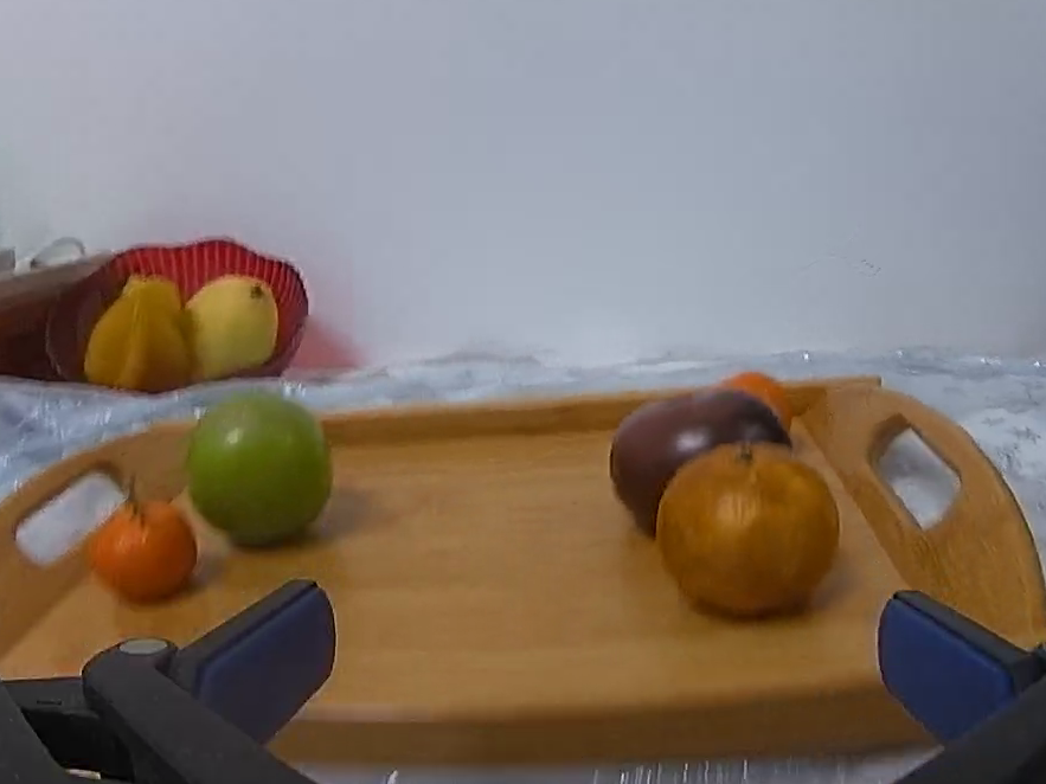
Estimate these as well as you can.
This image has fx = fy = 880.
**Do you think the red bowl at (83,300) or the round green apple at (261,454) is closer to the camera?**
round green apple

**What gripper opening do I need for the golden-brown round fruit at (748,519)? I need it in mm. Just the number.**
52

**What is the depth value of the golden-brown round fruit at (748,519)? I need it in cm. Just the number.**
24.0

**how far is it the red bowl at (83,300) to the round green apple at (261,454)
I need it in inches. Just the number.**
18.4

